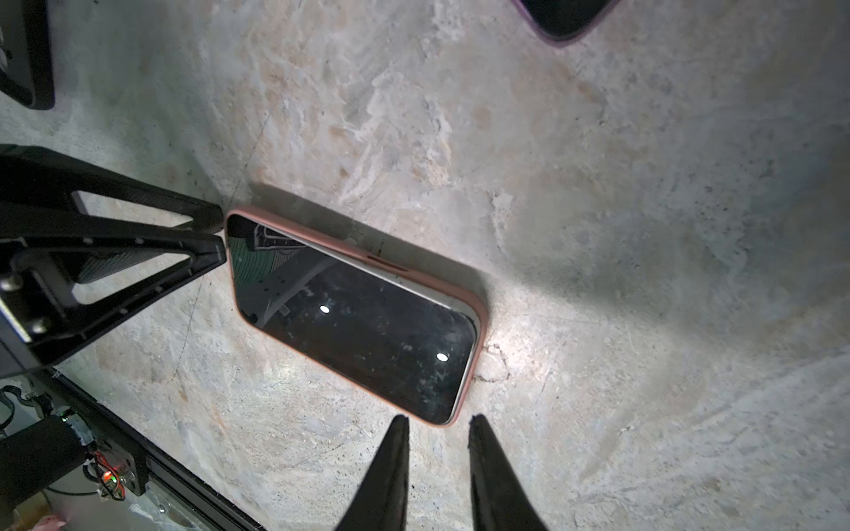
**Can you tell me how I should move the hand, sideways, vertically and forward or back, to get to the pink soft-looking phone case at (252, 213)? Tell me briefly.**
9.7cm to the left, 3.7cm up and 9.3cm forward from the fingertips.

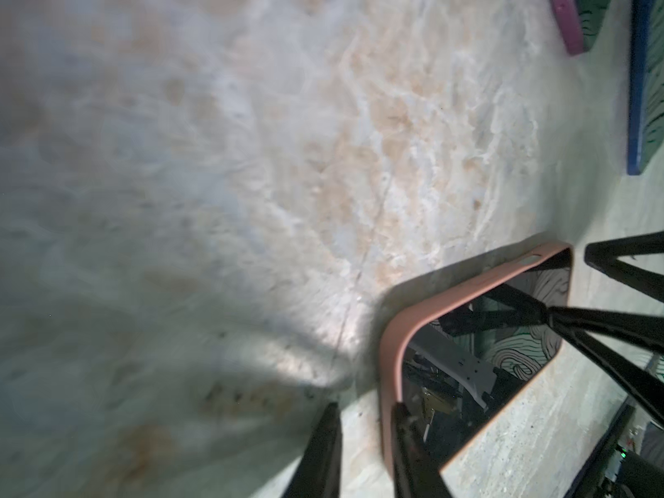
**Can you tell me how I should move the hand, sideways, vertically and forward or back, to get to the pink phone case at (421, 313)? Tell me briefly.**
2.1cm to the right, 2.7cm up and 1.8cm forward from the fingertips.

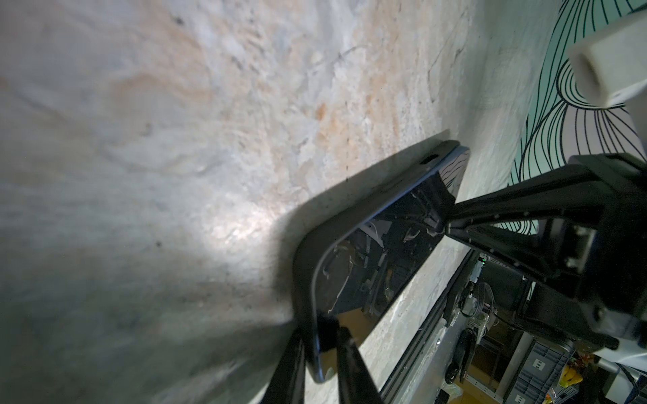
**Can you tell me how I should move the hand, sideways, vertically and forward or back, to get to the phone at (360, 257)? Tell me briefly.**
1.8cm to the right, 3.0cm up and 1.2cm forward from the fingertips.

